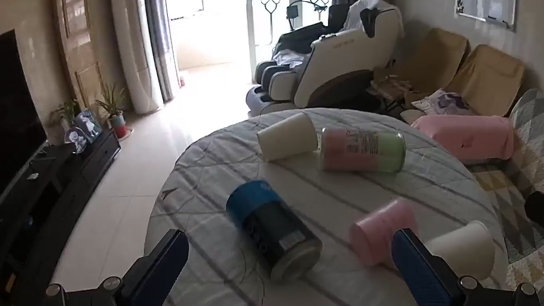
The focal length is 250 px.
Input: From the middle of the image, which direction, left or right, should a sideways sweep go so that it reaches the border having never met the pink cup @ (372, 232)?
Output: left
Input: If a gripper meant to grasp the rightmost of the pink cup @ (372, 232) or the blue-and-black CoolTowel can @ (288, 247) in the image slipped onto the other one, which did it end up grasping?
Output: the blue-and-black CoolTowel can
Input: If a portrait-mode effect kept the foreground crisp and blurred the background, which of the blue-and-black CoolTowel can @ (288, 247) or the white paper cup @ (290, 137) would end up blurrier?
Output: the white paper cup
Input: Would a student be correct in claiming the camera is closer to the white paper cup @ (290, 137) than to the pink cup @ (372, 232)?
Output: no
